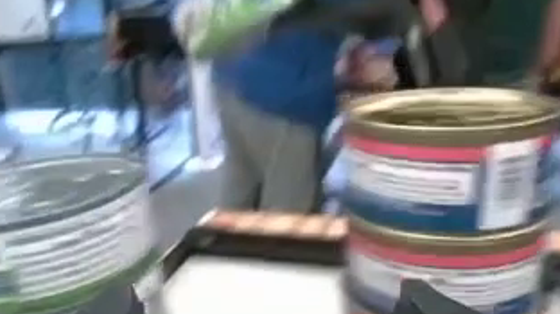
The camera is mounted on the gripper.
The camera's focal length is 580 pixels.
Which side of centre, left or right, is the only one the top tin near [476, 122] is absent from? left
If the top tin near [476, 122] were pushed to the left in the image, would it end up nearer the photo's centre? yes
